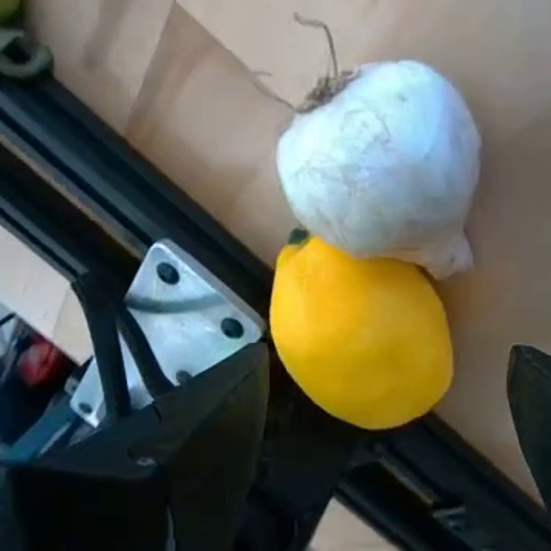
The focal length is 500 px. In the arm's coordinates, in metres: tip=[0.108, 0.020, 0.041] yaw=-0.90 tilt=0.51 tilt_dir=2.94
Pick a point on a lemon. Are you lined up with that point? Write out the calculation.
Lemon: pixel (360, 337)
Where the gripper would land: (406, 295)
Error right in the picture ≈ -0.008 m
Error up in the picture ≈ -0.007 m
Picture right, in the arm's axes = (cos(yaw), sin(yaw)) = (cos(-0.90), sin(-0.90)) = (0.622, -0.783)
Picture up, in the arm's axes = (-sin(yaw), cos(yaw)) = (0.783, 0.622)
Move = error right * picture right + error up * picture up = -0.008 * (0.622, -0.783) + (-0.007) * (0.783, 0.622) = (-0.010, 0.002) m
New position = tip + move = (0.108, 0.020) + (-0.010, 0.002) = (0.098, 0.022) m
Distance to move = sqrt((-0.010)^2 + 0.002^2) = 0.010 m
Lined up (within 0.02 m)? 0.010 < 0.02, so yes
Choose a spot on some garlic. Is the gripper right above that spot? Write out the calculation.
Garlic: pixel (380, 156)
Where the gripper would land: (406, 295)
Error right in the picture ≈ -0.007 m
Error up in the picture ≈ 0.041 m
Picture right, in the arm's axes = (cos(yaw), sin(yaw)) = (cos(-0.90), sin(-0.90)) = (0.622, -0.783)
Picture up, in the arm's axes = (-sin(yaw), cos(yaw)) = (0.783, 0.622)
Move = error right * picture right + error up * picture up = -0.007 * (0.622, -0.783) + 0.041 * (0.783, 0.622) = (0.028, 0.031) m
New position = tip + move = (0.108, 0.020) + (0.028, 0.031) = (0.136, 0.051) m
Distance to move = sqrt(0.028^2 + 0.031^2) = 0.042 m
Lined up (within 0.02 m)? 0.042 >= 0.02, so no
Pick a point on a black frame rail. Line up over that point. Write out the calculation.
Black frame rail: pixel (63, 199)
Where the gripper would land: (406, 295)
Error right in the picture ≈ -0.146 m
Error up in the picture ≈ -0.012 m (measured parallel to the ground, though from here the point appears above the landing spot)
Picture right, in the arm's axes = (cos(yaw), sin(yaw)) = (cos(-0.90), sin(-0.90)) = (0.622, -0.783)
Picture up, in the arm's axes = (-sin(yaw), cos(yaw)) = (0.783, 0.622)
Move = error right * picture right + error up * picture up = -0.146 * (0.622, -0.783) + (-0.012) * (0.783, 0.622) = (-0.100, 0.107) m
New position = tip + move = (0.108, 0.020) + (-0.100, 0.107) = (0.008, 0.127) m
Distance to move = sqrt((-0.100)^2 + 0.107^2) = 0.146 m
Lined up before the move (within 0.02 m)? 0.146 >= 0.02, so no
